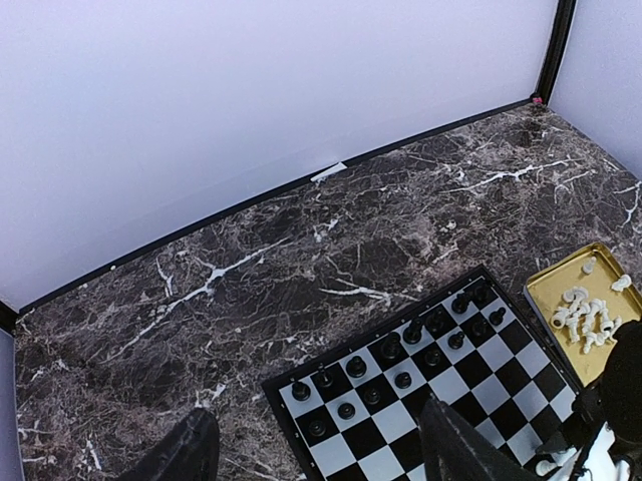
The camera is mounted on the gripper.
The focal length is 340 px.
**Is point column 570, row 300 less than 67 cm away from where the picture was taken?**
Yes.

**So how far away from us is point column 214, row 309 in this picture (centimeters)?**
Maybe 38.9 cm.

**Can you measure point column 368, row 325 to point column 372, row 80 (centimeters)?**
Best guess: 34.4 cm.

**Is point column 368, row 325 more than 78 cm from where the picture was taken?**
No.

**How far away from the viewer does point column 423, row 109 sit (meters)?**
It's roughly 0.548 m from the lens.

